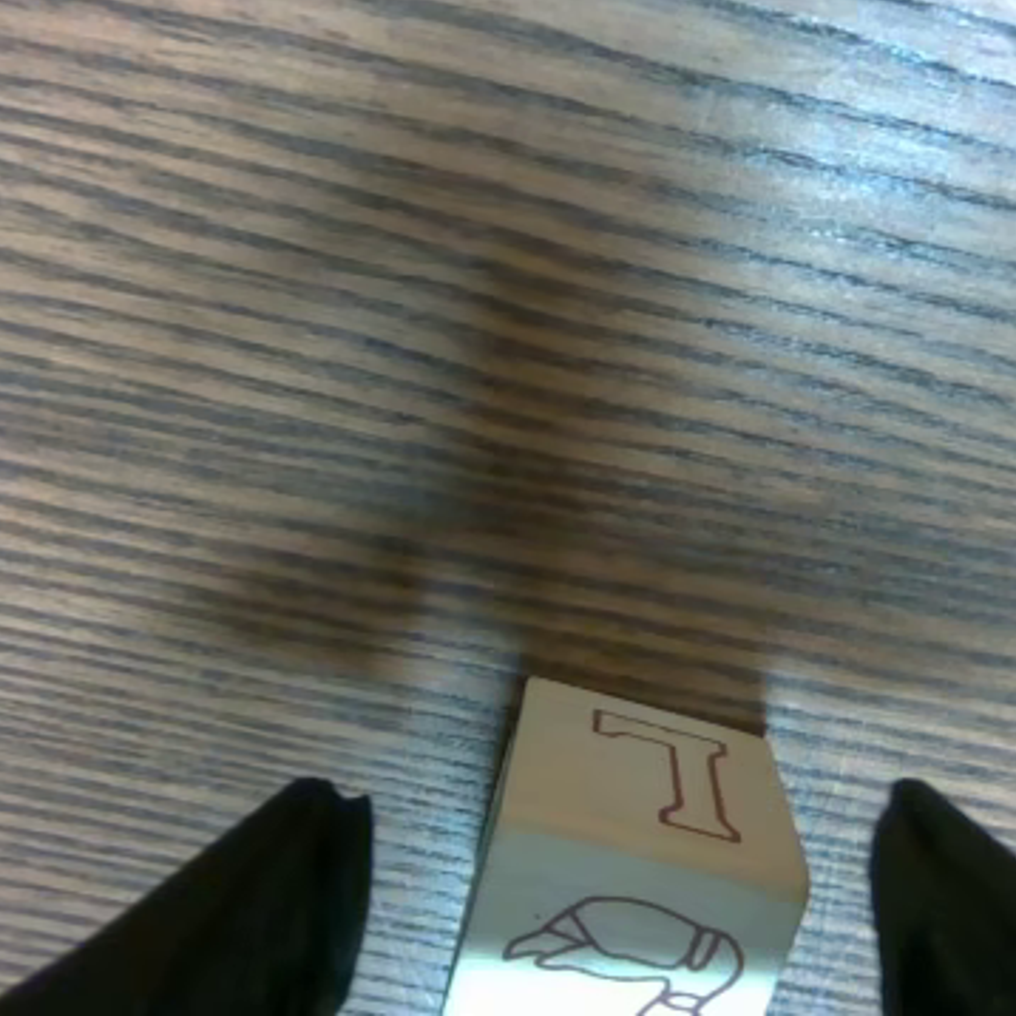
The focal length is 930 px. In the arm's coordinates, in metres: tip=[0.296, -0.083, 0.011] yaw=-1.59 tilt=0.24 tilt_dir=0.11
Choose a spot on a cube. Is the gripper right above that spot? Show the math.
Cube: pixel (637, 892)
Where the gripper would land: (578, 833)
Offset right in the picture ~ 0.005 m
Offset up in the picture ~ 0.000 m
Picture right, in the arm's axes = (cos(yaw), sin(yaw)) = (cos(-1.59), sin(-1.59)) = (-0.019, -1.000)
Picture up, in the arm's axes = (-sin(yaw), cos(yaw)) = (1.000, -0.019)
Move = offset right * picture right + offset up * picture up = 0.005 * (-0.019, -1.000) + 0.000 * (1.000, -0.019) = (0.000, -0.005) m
Target = tip + move = (0.296, -0.083) + (0.000, -0.005) = (0.296, -0.088) m
Distance to move = sqrt(0.000**2 + (-0.005)**2) = 0.005 m
Lined up (within 0.02 m)? 0.005 < 0.02, so yes
